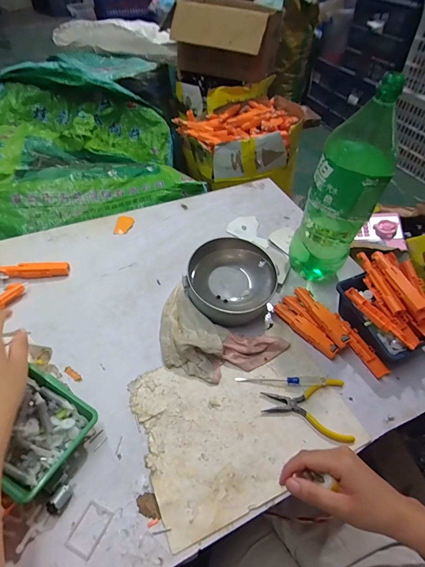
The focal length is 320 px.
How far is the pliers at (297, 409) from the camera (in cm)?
45.1
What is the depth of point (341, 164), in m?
0.469
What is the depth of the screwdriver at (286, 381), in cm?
47.3
